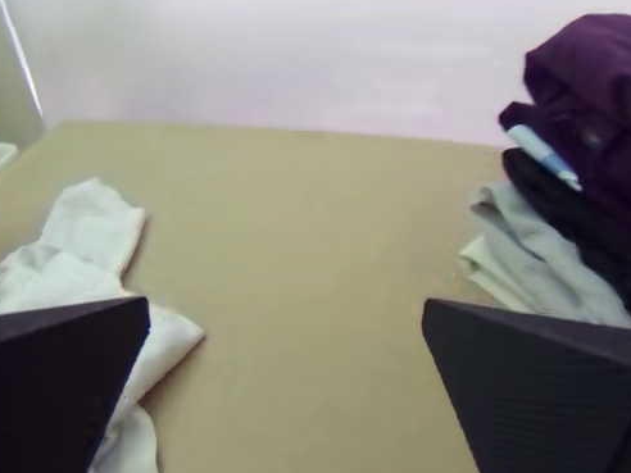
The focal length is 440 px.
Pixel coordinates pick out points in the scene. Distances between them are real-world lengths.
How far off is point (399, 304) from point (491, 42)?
1.300ft

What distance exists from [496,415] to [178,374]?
28.9 cm

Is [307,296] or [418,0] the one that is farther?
[418,0]

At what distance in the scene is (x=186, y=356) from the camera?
33.0cm

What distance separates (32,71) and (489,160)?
117.9 centimetres

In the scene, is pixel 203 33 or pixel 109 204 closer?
pixel 109 204

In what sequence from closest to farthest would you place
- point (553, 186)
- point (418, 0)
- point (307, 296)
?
1. point (553, 186)
2. point (307, 296)
3. point (418, 0)

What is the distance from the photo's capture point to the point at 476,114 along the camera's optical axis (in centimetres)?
59.5

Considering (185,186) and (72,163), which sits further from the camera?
(72,163)

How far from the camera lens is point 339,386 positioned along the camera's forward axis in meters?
0.295

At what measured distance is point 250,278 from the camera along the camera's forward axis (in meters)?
0.390

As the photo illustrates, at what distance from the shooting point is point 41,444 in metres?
0.058

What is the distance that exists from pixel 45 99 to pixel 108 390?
127.4cm

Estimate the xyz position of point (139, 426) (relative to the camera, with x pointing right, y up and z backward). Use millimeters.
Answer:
(-126, -142, -283)

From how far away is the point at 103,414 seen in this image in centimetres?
7.8

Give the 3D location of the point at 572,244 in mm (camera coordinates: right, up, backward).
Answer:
(178, -9, -269)

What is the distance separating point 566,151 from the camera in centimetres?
26.7

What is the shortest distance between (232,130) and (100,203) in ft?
0.762

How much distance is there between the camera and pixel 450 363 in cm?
9.6

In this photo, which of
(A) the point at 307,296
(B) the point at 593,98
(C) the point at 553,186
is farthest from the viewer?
(A) the point at 307,296

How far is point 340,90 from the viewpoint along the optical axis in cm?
66.8

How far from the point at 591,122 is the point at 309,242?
269mm

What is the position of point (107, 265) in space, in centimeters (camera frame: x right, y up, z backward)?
(-21.2, -3.3, -41.6)
